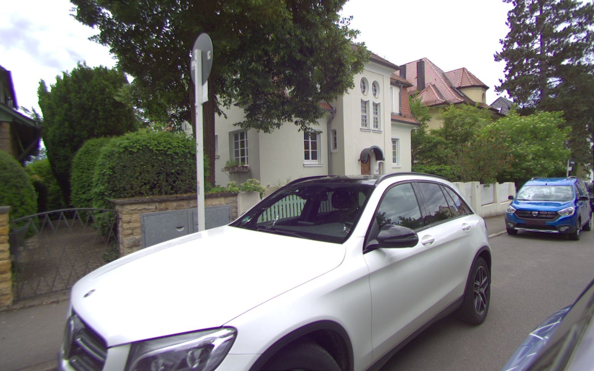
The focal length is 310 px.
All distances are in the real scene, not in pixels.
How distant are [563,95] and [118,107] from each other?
31747 millimetres

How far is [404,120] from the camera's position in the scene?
65.0 ft

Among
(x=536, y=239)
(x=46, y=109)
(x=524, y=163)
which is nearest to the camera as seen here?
(x=536, y=239)

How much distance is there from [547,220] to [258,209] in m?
9.34

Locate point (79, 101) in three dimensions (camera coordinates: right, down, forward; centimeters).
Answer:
(-878, -317, 1261)

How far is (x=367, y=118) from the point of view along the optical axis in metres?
16.8

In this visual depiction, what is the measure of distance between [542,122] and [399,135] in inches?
311

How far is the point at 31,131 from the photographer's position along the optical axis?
9623mm

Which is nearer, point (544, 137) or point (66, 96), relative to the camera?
point (66, 96)

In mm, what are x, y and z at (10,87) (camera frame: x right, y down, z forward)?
(-11286, -3619, 12258)

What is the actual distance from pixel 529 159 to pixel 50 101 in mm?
24865

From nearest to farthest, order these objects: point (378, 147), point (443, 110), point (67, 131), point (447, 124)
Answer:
point (67, 131)
point (378, 147)
point (447, 124)
point (443, 110)

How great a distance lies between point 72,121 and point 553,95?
34154mm

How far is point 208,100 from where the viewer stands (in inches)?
144

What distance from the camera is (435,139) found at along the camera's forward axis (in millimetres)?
22036

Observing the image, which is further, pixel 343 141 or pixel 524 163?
pixel 524 163

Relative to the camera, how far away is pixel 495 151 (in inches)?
542

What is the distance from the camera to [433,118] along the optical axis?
27251 mm

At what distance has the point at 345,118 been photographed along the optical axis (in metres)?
15.5

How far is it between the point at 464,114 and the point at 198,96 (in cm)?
2333

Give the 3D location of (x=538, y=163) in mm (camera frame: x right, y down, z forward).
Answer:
(13940, -1019, 17420)

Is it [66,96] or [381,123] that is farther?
[381,123]

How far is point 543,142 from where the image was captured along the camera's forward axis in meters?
18.2
